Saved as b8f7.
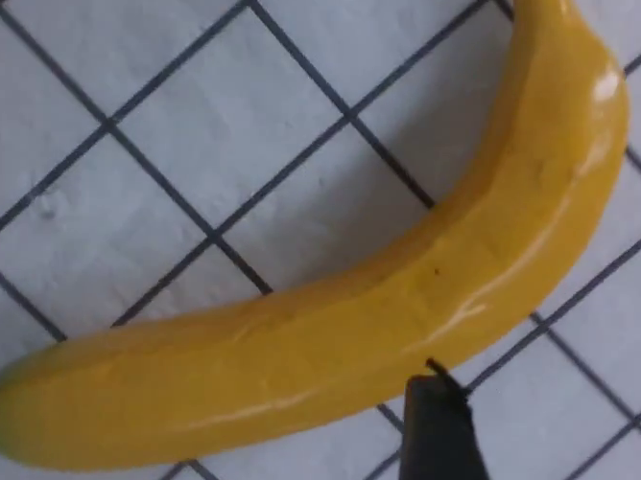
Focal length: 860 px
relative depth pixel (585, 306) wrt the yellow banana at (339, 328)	5 cm
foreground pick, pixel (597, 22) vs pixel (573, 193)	Pixel (573, 193)
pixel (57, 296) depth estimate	23 cm
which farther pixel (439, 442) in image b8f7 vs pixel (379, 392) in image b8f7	Pixel (379, 392) in image b8f7
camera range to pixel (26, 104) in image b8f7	23 cm
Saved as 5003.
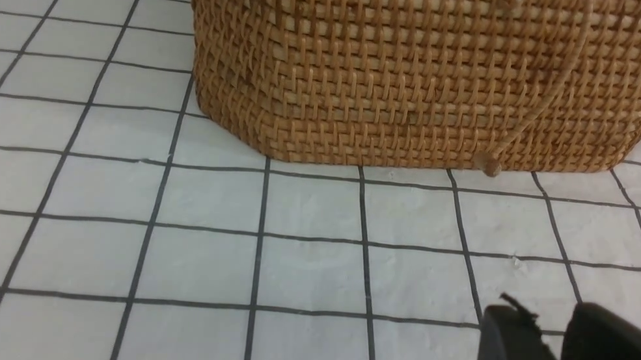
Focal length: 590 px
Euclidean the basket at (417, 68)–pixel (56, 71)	20 cm
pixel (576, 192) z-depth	32 cm
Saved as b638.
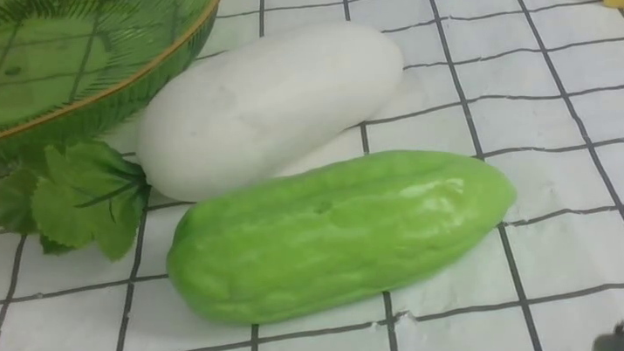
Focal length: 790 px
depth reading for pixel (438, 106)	37 cm
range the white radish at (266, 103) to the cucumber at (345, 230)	8 cm
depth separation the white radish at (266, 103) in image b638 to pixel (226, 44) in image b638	13 cm
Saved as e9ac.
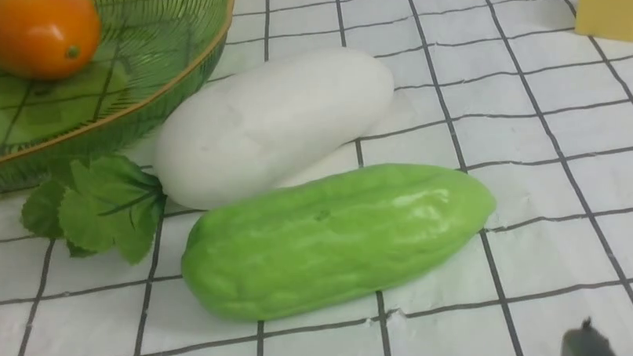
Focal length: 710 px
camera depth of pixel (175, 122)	33 cm
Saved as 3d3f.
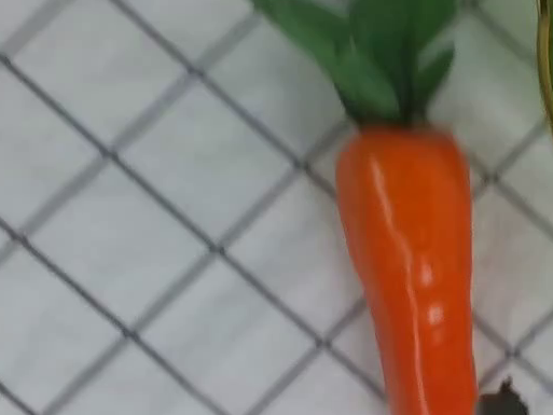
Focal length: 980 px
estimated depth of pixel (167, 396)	33 cm
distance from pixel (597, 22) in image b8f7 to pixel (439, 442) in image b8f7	17 cm
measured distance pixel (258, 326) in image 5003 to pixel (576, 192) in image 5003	19 cm
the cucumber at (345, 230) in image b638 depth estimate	26 cm
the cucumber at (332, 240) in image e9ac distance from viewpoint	26 cm
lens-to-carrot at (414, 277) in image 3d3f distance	29 cm
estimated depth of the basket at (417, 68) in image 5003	27 cm
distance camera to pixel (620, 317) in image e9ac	26 cm
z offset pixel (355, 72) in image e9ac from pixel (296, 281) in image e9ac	9 cm
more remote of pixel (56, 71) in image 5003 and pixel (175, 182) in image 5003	Pixel (56, 71) in image 5003
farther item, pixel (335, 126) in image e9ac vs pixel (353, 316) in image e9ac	Pixel (335, 126) in image e9ac
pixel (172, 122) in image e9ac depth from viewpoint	33 cm
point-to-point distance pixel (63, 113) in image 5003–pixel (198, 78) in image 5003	7 cm
